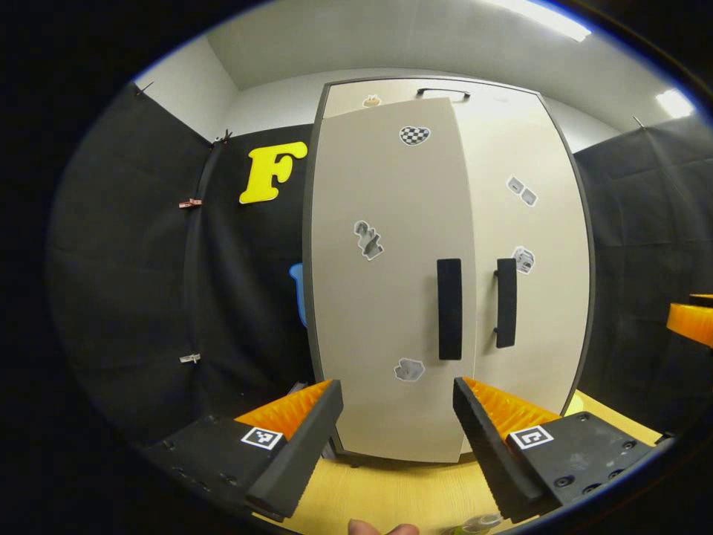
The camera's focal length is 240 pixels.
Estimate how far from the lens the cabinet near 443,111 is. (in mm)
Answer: The camera is 307 mm from the cabinet near 443,111.
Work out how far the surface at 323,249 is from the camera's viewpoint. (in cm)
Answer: I'd estimate 38.7 cm.
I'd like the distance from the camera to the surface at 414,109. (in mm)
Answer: 327 mm or so.
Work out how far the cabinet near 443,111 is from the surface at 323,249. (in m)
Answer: It comes to 0.342 m.
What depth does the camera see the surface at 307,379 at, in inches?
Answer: Depth: 35.4 in.
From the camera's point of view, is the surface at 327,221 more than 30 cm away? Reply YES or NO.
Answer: YES
